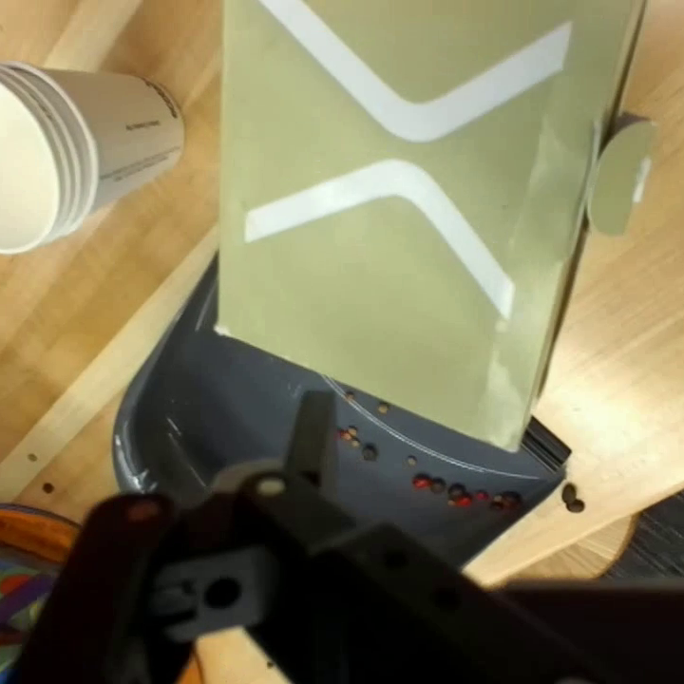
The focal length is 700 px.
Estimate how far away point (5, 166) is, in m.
0.298
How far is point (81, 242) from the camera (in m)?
0.447
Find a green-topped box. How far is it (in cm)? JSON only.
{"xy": [433, 145], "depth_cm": 19.3}
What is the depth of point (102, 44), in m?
0.385
